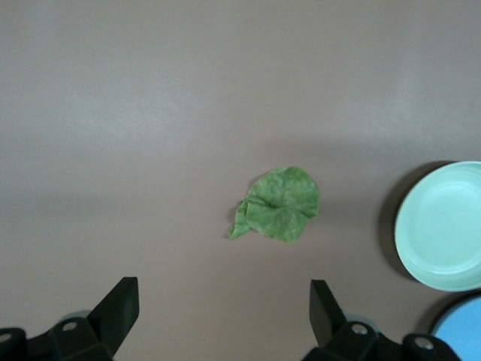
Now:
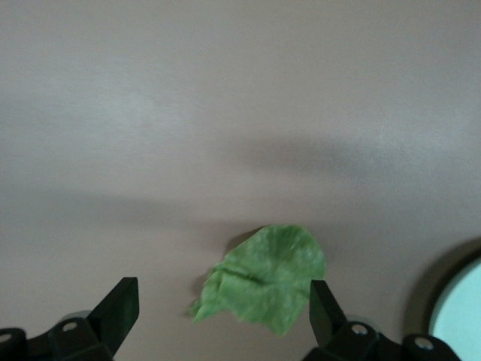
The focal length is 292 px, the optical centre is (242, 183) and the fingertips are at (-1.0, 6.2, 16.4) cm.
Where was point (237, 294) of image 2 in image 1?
[259, 216]
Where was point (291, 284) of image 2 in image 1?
[295, 207]
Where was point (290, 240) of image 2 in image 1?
[291, 176]
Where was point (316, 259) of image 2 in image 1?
[310, 187]
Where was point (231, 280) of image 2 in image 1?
[254, 207]
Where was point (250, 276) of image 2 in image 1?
[267, 204]
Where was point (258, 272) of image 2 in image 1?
[272, 200]
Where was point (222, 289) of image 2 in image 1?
[248, 213]
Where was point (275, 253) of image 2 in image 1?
[281, 186]
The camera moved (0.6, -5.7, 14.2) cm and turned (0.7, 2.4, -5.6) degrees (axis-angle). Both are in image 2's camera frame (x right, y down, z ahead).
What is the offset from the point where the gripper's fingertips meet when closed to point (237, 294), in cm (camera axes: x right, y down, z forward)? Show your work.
In image 1: (259, 216)
Lens distortion: small
Corrected for the turn = (259, 216) rotated by (-0.7, -2.4, 5.6) degrees = (243, 220)
Parallax in y = 220 - 294 = -74 px
Pixels from centre = 220 - 183 = 37 px
Depth = (focal length * move down - pixels from centre * move ahead) / parallax = (292 * (-5.7) - 37 * 14.2) / (-74) = (-1664.4 - 525.4) / (-74) = -2189.8 / (-74) = 29.6 cm
Right of the camera = (x - centre x) * depth / focal length = (237 - 242) * 29.6 / 292 = -0.5 cm
Down from the camera = (y - centre y) * depth / focal length = (294 - 183) * 29.6 / 292 = 11.3 cm
From the fingertips = (right, down, depth) - fingertips = (-0.5, 11.3, 29.6) - (-1.0, 6.2, 16.4) = (0.5, 5.1, 13.2) cm
Is that point where the fingertips would close? no
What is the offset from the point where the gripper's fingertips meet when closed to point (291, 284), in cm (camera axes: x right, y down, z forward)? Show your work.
In image 1: (295, 207)
Lens distortion: small
Corrected for the turn = (295, 207) rotated by (-0.7, -2.4, 5.6) degrees = (280, 215)
Parallax in y = 215 - 284 = -69 px
Pixels from centre = 215 - 183 = 32 px
Depth = (focal length * move down - pixels from centre * move ahead) / parallax = (292 * (-5.7) - 32 * 14.2) / (-69) = (-1664.4 - 454.4) / (-69) = -2118.8 / (-69) = 30.7 cm
Right of the camera = (x - centre x) * depth / focal length = (291 - 242) * 30.7 / 292 = 5.2 cm
Down from the camera = (y - centre y) * depth / focal length = (284 - 183) * 30.7 / 292 = 10.6 cm
From the fingertips = (right, down, depth) - fingertips = (5.2, 10.6, 30.7) - (-1.0, 6.2, 16.4) = (6.2, 4.4, 14.3) cm
Is that point where the fingertips would close? no
